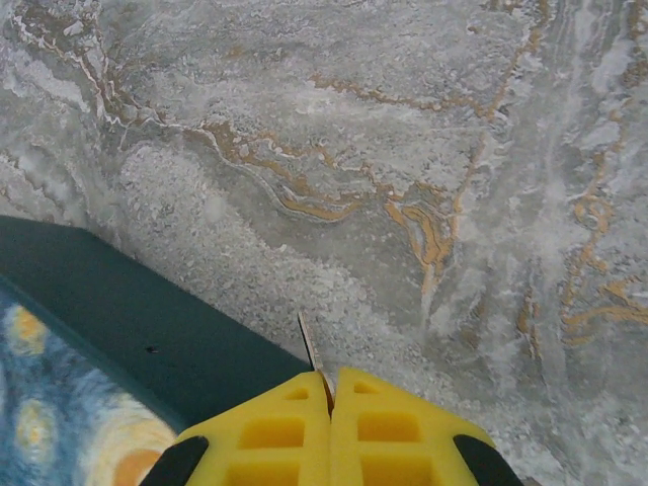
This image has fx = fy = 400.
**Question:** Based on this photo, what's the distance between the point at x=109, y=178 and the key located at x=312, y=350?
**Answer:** 0.141 m.

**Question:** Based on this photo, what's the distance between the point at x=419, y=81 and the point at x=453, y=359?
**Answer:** 0.101 m.

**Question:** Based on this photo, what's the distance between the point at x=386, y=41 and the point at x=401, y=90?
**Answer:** 0.022 m.

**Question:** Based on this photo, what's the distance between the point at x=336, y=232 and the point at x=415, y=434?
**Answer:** 0.093 m.

